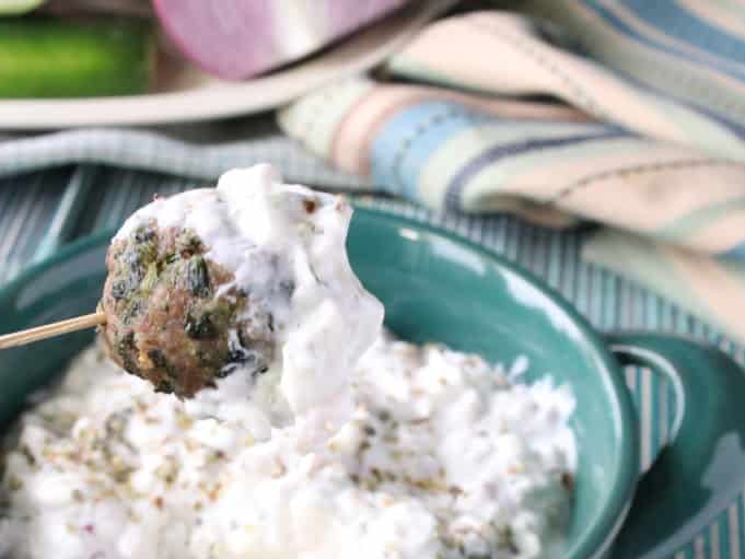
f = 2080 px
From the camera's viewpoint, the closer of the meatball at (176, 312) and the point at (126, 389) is the meatball at (176, 312).
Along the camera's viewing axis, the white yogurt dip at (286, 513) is 34 cm out.
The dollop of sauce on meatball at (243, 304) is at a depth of 29 cm.
